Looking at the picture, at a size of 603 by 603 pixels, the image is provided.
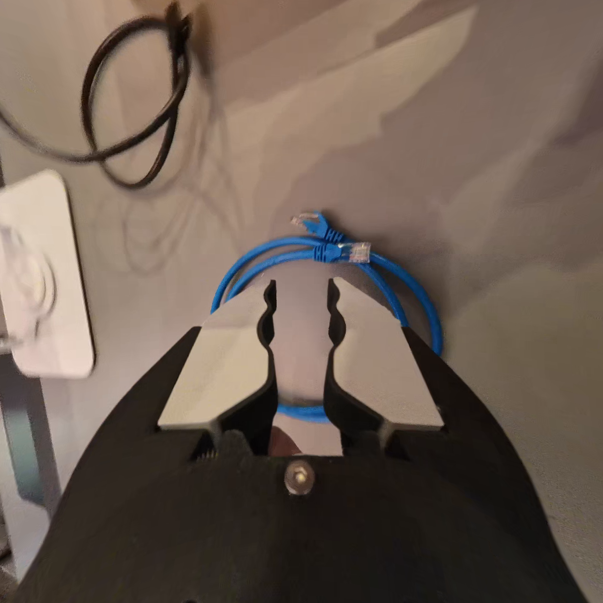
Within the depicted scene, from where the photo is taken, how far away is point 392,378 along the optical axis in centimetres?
7.3

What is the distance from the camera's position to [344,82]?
16.5cm

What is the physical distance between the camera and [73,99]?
0.254 metres

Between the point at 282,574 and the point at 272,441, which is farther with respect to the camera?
the point at 272,441

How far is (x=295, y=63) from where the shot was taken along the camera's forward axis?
0.174 meters

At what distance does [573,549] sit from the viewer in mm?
147

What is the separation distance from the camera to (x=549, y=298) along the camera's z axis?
0.139 meters

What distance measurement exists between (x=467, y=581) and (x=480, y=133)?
0.617 feet

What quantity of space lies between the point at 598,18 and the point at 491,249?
11.4 centimetres

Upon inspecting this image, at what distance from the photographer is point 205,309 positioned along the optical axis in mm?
224

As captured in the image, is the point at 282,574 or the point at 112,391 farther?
the point at 112,391

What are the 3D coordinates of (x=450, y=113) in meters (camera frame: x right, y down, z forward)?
(0.086, -0.109, 0.147)

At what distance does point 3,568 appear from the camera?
82.74 inches

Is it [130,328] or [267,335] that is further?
[130,328]

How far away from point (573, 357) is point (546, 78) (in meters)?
0.147

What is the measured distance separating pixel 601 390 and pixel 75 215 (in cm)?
44.8

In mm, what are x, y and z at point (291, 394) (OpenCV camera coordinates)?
(-8, 75, 203)
